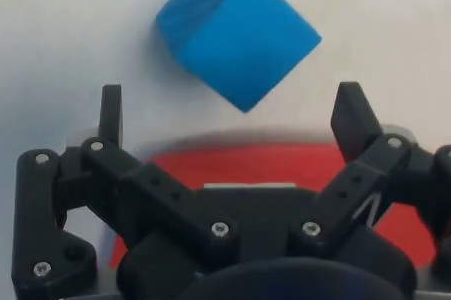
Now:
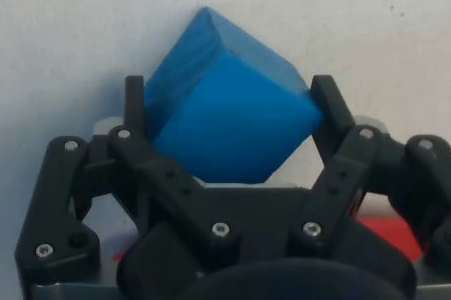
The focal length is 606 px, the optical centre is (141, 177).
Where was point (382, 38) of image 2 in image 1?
out of view
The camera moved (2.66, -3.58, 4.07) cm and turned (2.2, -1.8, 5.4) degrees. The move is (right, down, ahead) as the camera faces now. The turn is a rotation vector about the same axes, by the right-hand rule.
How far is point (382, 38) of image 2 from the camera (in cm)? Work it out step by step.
Same point in image 1: out of view, so can't triangulate
Depth by eye ≈ 28.1 cm
